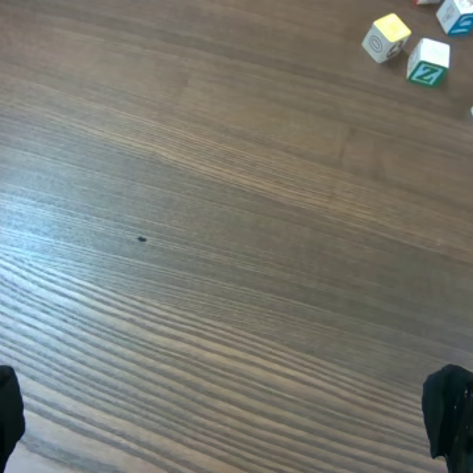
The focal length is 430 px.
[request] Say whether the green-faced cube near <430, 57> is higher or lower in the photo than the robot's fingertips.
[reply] Higher.
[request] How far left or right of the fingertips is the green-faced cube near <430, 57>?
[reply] Right: 19.7 centimeters.
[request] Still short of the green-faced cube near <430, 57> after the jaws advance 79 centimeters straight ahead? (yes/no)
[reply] No.
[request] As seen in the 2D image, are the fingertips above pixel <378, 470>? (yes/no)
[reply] Yes.
